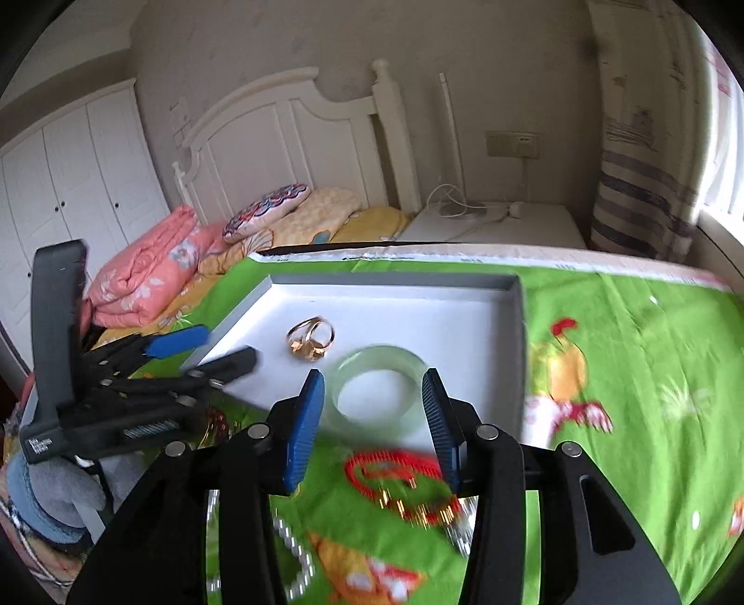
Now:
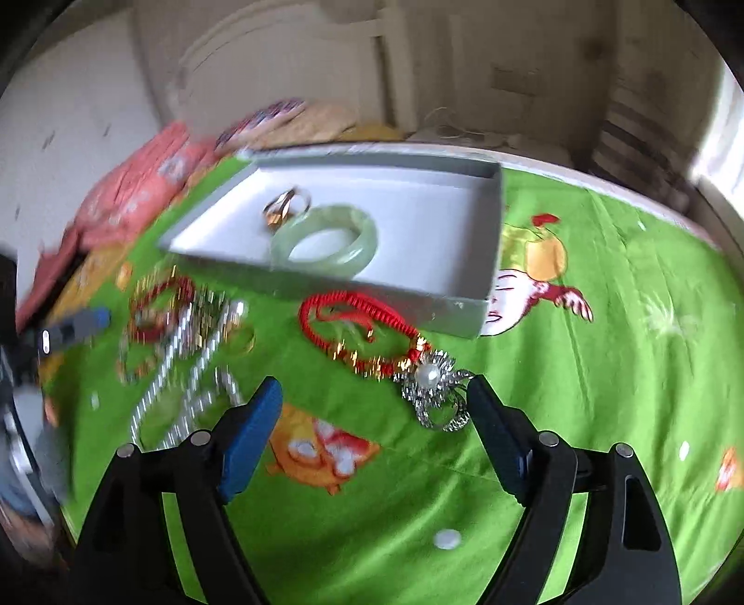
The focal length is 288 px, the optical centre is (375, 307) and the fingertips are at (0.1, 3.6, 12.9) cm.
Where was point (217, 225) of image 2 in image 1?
[241, 347]
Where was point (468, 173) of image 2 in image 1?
[487, 287]
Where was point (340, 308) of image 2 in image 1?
[385, 465]
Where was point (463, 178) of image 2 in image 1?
[483, 292]
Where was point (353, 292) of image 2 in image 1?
[396, 450]
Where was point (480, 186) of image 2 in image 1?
[500, 299]
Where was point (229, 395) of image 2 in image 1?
[289, 548]
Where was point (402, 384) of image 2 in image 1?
[445, 528]
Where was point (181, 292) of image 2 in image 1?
[216, 428]
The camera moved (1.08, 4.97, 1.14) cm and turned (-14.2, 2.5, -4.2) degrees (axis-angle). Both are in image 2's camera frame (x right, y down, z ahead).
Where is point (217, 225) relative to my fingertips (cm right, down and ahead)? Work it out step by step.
Same point in image 1: (241, 347)
Lens distortion: too large to triangulate
Estimated depth ~ 27.0 cm
Right of the camera ~ -17.1 cm
Down from the camera ~ -8.9 cm
From the fingertips = (right, down, depth) - fingertips = (-17.1, -8.9, 27.0) - (0.1, 3.6, 12.9) = (-17.2, -12.5, 14.1) cm
Would the fingertips close on that exact spot? no
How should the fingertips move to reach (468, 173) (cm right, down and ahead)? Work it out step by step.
Same point in image 1: (487, 287)
Lens distortion: too large to triangulate
Estimated depth ~ 23.8 cm
Right of the camera ~ 8.7 cm
Down from the camera ~ -12.5 cm
From the fingertips = (right, down, depth) - fingertips = (8.7, -12.5, 23.8) - (0.1, 3.6, 12.9) = (8.6, -16.1, 10.9) cm
Would the fingertips close on that exact spot? no
